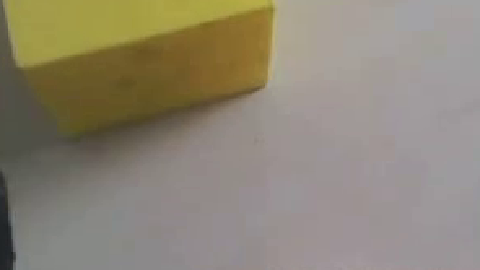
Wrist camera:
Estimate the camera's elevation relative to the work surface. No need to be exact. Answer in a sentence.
The lens's height over the work surface is 23 centimetres.
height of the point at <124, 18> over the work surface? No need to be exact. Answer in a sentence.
Relative to the work surface, the height of the point at <124, 18> is 6 centimetres.
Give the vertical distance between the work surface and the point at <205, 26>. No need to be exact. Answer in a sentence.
Measured up from the work surface, the point at <205, 26> is at 6 centimetres.
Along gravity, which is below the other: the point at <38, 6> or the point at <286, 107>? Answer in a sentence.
Of the point at <38, 6> and the point at <286, 107>, the point at <286, 107> is lower.
